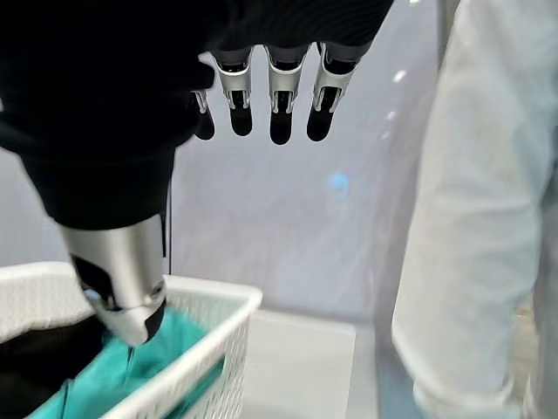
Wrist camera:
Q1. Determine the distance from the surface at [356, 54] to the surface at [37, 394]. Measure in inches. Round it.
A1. Just about 10in.

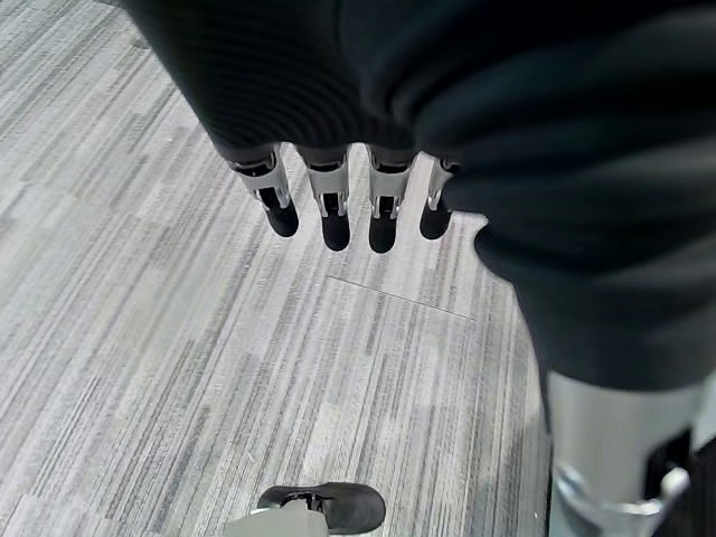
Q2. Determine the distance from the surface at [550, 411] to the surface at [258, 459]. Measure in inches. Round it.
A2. Just about 21in.

